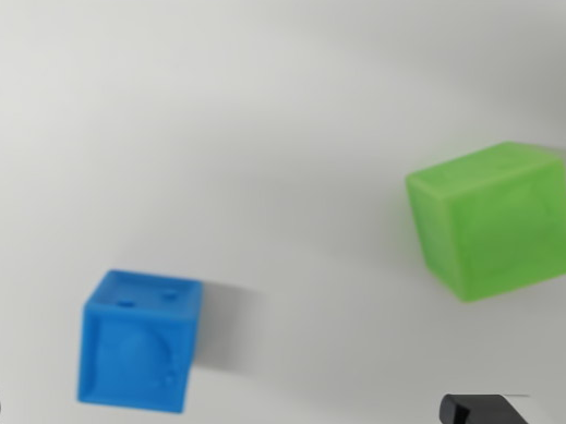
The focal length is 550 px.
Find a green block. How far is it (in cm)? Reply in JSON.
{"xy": [492, 216], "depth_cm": 24.9}
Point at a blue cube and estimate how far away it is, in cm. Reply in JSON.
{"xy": [141, 316], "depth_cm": 26.7}
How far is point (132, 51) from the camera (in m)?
0.279
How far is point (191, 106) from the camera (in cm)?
28.6
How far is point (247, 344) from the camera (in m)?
0.327
